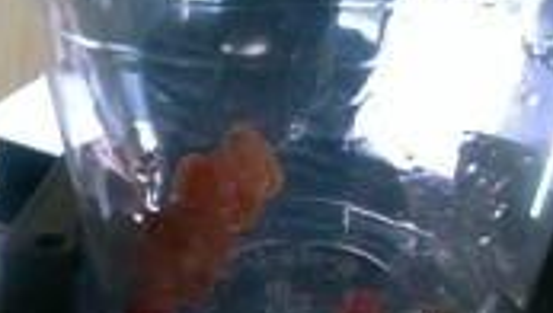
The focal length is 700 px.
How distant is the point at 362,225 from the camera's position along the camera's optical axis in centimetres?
6.9

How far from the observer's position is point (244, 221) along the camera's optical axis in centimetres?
6.8

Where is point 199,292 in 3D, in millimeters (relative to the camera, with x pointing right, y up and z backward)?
(-8, -14, -72)

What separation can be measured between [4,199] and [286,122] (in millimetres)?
1464

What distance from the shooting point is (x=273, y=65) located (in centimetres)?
6.1

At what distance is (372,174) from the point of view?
2.61 inches

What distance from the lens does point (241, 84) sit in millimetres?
62

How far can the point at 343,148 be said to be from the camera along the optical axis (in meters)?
0.065

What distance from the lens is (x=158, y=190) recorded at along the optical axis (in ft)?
0.224

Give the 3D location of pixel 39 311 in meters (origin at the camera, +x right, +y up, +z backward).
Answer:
(-0.025, -0.017, -0.072)

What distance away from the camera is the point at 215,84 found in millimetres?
62

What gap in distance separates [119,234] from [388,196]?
28mm

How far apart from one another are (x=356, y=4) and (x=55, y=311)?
0.044 metres

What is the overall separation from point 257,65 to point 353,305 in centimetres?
2.7
